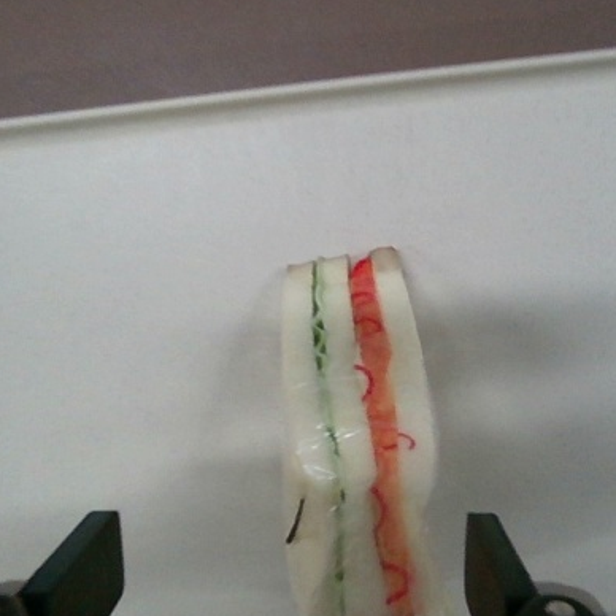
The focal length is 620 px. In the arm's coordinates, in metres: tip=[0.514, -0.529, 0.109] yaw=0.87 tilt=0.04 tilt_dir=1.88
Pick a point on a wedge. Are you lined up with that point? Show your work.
Wedge: at (354, 477)
Where the gripper would land: (305, 459)
Error right in the picture ≈ 0.017 m
Error up in the picture ≈ -0.006 m
Picture right, in the arm's axes = (cos(yaw), sin(yaw)) = (cos(0.87), sin(0.87)) = (0.645, 0.764)
Picture up, in the arm's axes = (-sin(yaw), cos(yaw)) = (-0.764, 0.645)
Move = error right · picture right + error up · picture up = 0.017 · (0.645, 0.764) + (-0.006) · (-0.764, 0.645) = (0.016, 0.009) m
New position = tip + move = (0.514, -0.529) + (0.016, 0.009) = (0.530, -0.520) m
Length of the move = √(0.016² + 0.009²) = 0.018 m
Lined up (within 0.02 m)? 0.018 < 0.02, so yes
